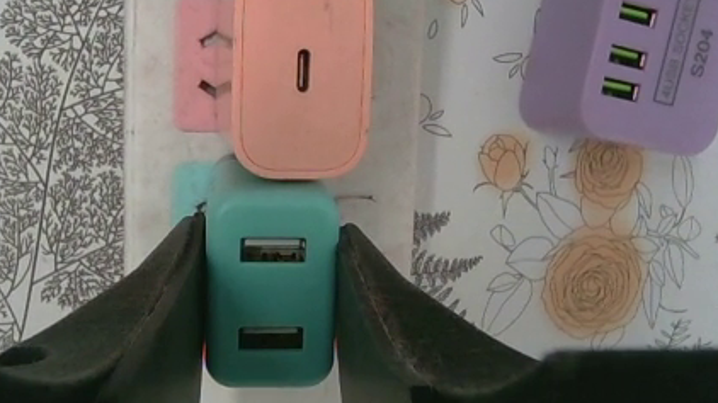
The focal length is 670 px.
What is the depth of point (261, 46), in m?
0.126
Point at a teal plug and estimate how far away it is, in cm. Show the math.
Position in the image: (273, 291)
Opposite edges: (273, 182), (273, 386)
Size in the image = 386 - 182 = 204 px
Physical size ≈ 3.9 cm
Depth = focal length * physical size / size in the image = 670 * 3.9 / 204 = 12.8 cm
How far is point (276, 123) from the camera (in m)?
0.129
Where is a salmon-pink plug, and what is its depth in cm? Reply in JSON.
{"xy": [305, 65], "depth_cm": 12.9}
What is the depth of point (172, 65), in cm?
16.6
